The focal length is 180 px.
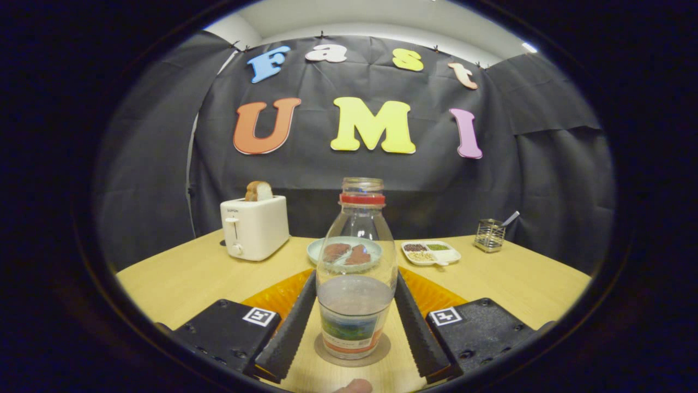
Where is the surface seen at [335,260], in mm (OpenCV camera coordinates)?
(-12, 40, 104)

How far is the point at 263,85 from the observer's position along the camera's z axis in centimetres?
61.8

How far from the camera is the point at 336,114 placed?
0.649m

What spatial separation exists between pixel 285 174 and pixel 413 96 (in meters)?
0.714

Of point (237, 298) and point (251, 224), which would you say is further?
point (251, 224)

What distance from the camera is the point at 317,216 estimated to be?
64.9 cm

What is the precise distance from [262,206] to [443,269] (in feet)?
1.525

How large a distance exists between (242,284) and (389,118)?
2.640ft

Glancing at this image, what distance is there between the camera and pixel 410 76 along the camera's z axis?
0.667 m

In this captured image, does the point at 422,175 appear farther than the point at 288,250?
Yes

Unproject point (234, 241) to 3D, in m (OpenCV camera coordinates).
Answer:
(-0.293, 0.107, 0.360)

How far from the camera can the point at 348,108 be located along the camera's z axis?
0.652m

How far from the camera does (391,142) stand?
665 millimetres

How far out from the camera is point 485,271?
30.9 centimetres

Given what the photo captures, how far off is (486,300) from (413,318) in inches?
1.77

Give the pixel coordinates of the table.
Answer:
(179,279)

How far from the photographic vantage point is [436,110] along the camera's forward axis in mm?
679

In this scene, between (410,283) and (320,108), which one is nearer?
(410,283)
